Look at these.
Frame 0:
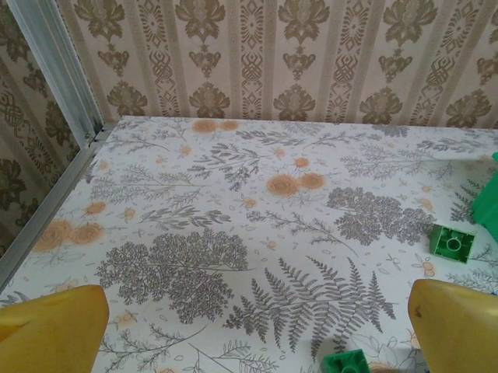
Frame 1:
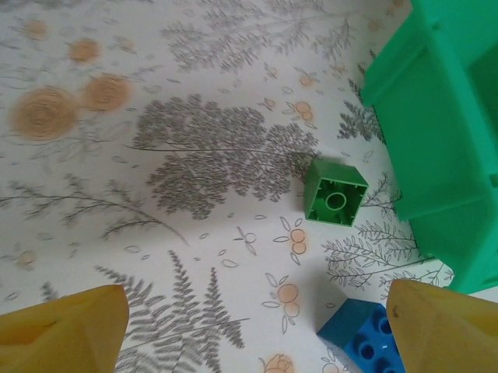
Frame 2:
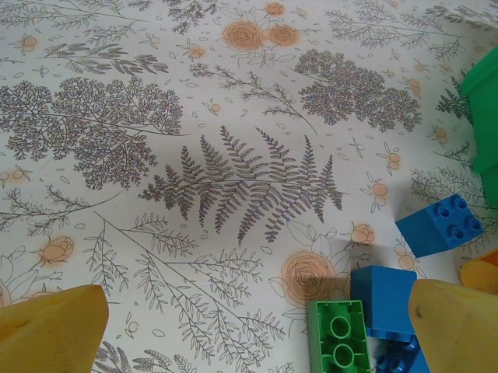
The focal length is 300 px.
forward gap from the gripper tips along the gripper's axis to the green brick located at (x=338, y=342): 5.8 centimeters
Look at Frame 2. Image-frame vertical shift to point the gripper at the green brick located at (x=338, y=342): down
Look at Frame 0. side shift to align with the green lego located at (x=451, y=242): right by 21.1 centimeters
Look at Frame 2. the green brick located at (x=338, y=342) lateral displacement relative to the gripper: right by 5.3 centimeters
